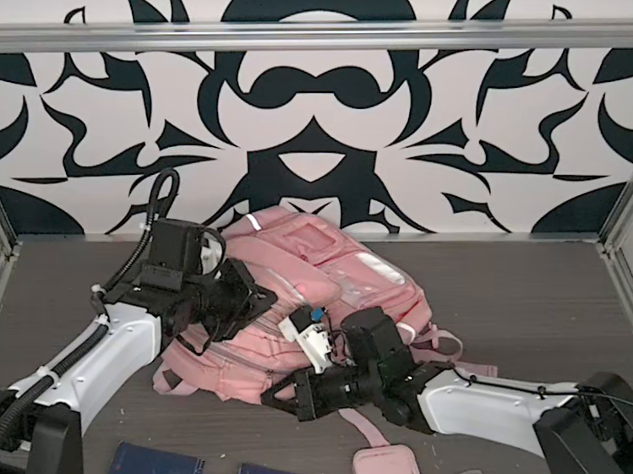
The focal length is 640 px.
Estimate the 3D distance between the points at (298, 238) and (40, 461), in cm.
75.6
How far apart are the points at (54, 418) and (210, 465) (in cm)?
47.8
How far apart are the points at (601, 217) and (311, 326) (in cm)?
75.2
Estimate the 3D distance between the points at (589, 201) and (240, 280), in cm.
78.9
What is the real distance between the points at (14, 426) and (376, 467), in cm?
54.5
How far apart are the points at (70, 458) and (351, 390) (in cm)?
39.7
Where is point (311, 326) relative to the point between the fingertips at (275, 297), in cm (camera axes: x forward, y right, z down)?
-6.1, 4.9, 3.9
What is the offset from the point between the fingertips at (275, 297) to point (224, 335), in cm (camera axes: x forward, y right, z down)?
-6.4, -6.6, 5.0
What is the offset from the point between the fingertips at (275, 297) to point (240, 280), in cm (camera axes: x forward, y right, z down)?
-9.7, -4.3, -2.1
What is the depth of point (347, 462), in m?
0.94
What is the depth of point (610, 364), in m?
1.05
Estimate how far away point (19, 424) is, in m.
0.53
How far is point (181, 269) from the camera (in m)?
0.74
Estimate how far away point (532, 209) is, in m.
1.25
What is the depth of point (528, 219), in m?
1.26
